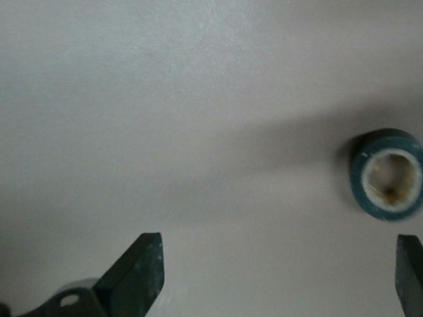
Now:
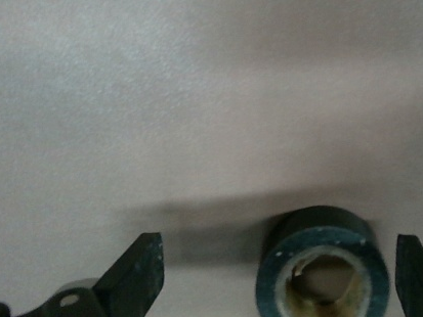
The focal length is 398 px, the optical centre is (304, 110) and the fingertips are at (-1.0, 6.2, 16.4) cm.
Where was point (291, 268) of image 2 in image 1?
[371, 163]
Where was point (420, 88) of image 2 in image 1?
out of view
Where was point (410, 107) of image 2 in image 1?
out of view
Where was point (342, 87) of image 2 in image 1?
[386, 39]
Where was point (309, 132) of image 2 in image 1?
[364, 69]
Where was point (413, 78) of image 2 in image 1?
out of view
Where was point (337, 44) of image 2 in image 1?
[381, 7]
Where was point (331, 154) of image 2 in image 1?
[386, 86]
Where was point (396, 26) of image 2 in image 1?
out of view
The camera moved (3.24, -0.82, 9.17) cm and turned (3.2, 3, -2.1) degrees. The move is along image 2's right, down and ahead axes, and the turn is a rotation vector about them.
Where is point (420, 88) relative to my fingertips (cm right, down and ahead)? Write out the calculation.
In image 1: out of view, so can't triangulate
Depth by eye ≈ 14.9 cm
Right of the camera = (x - centre x) · depth / focal length = (420 - 304) · 14.9 / 398 = 4.3 cm
Down from the camera = (y - centre y) · depth / focal length = (88 - 110) · 14.9 / 398 = -0.8 cm
From the fingertips = (right, down, depth) - fingertips = (4.3, -0.8, 14.9) - (-1.0, 6.2, 16.4) = (5.3, -7.0, -1.5) cm
Between the fingers? no
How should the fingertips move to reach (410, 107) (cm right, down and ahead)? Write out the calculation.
In image 1: out of view, so can't triangulate
Depth by eye ≈ 15.0 cm
Right of the camera = (x - centre x) · depth / focal length = (410 - 304) · 15.0 / 398 = 4.0 cm
Down from the camera = (y - centre y) · depth / focal length = (107 - 110) · 15.0 / 398 = -0.1 cm
From the fingertips = (right, down, depth) - fingertips = (4.0, -0.1, 15.0) - (-1.0, 6.2, 16.4) = (5.0, -6.3, -1.4) cm
Between the fingers? no
